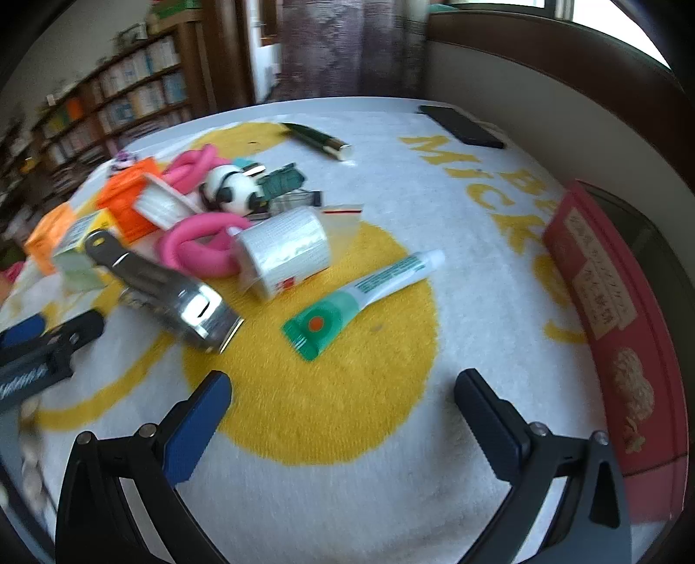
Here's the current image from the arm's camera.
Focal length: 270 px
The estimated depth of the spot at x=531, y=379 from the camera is 10.7 centimetres.
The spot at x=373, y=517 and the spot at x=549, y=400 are 10.2 centimetres apart.
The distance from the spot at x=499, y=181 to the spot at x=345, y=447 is 27.3 centimetres.
